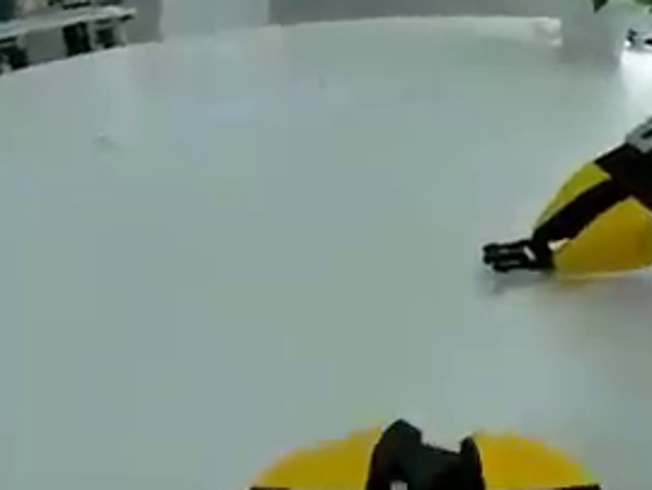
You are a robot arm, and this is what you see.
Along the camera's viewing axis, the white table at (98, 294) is 226 mm out.
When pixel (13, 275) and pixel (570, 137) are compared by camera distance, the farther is pixel (570, 137).
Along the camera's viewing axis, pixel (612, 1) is 752 mm out.
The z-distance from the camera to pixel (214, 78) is 607 mm.
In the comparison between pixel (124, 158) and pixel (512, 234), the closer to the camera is pixel (512, 234).
